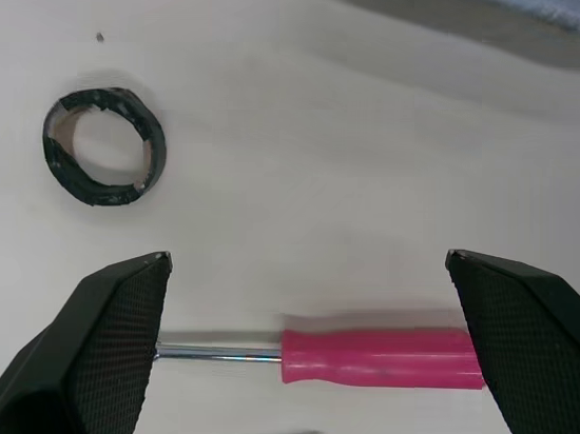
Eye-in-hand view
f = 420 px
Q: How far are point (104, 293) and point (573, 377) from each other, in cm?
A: Looks like 8 cm.
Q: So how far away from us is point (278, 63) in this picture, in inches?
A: About 6 in from the camera.
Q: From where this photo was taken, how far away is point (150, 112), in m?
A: I'd estimate 0.16 m.
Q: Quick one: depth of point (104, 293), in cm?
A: Maybe 7 cm.
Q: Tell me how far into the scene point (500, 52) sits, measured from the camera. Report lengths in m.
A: 0.14 m or so.
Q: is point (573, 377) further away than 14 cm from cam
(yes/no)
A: no
